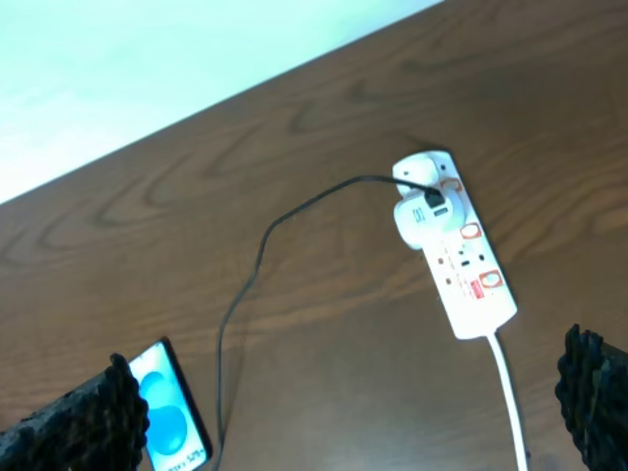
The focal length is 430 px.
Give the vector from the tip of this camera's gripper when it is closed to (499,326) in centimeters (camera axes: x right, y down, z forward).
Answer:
(18.4, 5.8, 32.7)

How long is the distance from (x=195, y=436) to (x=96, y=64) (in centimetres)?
46.2

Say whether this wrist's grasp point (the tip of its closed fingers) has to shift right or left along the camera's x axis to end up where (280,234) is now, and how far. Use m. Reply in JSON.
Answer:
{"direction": "left", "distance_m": 0.046}

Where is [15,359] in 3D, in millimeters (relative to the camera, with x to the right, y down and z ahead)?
(-438, 182, 643)

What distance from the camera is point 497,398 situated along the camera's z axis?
0.406 m

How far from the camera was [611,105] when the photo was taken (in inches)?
17.22

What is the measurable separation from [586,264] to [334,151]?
1.029 feet

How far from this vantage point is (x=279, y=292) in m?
0.521

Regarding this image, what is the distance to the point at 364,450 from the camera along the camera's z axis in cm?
43.9

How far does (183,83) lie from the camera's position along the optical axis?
590 millimetres

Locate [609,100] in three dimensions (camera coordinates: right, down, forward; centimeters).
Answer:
(32.1, -14.7, 44.0)

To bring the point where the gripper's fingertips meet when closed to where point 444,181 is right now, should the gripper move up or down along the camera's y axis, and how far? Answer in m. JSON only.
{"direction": "up", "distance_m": 0.094}

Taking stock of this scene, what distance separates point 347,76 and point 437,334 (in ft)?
1.157

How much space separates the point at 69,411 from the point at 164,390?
19.70 inches

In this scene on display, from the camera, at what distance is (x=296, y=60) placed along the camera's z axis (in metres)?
0.597

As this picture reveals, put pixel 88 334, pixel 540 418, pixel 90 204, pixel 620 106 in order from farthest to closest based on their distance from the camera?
1. pixel 90 204
2. pixel 88 334
3. pixel 620 106
4. pixel 540 418

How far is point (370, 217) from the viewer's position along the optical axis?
50.4 cm

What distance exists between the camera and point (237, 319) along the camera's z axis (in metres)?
0.531

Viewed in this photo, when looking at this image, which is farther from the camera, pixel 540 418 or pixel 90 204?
pixel 90 204

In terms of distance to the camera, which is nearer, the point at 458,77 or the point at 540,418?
the point at 540,418

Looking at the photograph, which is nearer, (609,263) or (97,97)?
(609,263)

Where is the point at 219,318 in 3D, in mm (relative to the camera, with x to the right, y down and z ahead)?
(-118, 104, 541)

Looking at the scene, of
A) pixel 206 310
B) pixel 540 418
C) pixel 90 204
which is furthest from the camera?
pixel 90 204

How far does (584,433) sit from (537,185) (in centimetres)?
42.5

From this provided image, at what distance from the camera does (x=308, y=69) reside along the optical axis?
1.947ft

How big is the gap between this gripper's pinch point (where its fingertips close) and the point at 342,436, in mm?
399

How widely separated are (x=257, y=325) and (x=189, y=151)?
0.281 meters
